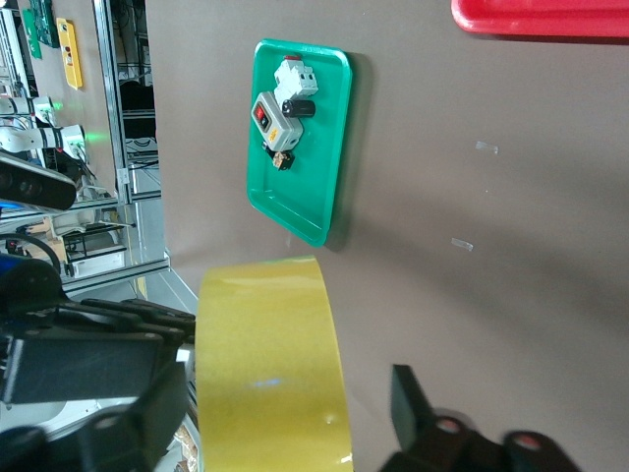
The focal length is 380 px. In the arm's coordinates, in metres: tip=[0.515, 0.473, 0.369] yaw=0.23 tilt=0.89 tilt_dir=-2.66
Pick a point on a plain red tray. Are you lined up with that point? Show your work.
Plain red tray: pixel (603, 19)
Where the gripper would land if it went straight down: (578, 220)
Gap right in the picture ≈ -0.010 m (as if seen from straight overhead; perspective puts the point's pixel right of the landing spot)
Gap up in the picture ≈ 0.187 m
Picture right, in the arm's axes = (cos(yaw), sin(yaw)) = (cos(0.23), sin(0.23)) = (0.974, 0.228)
Picture up, in the arm's axes = (-sin(yaw), cos(yaw)) = (-0.228, 0.974)
Move = gap right * picture right + gap up * picture up = -0.010 * (0.974, 0.228) + 0.187 * (-0.228, 0.974) = (-0.052, 0.180) m
Target = tip + move = (0.515, 0.473) + (-0.052, 0.180) = (0.463, 0.653) m
Length of the move = sqrt((-0.052)^2 + 0.180^2) = 0.187 m
Lined up (within 0.02 m)? 0.187 >= 0.02, so no
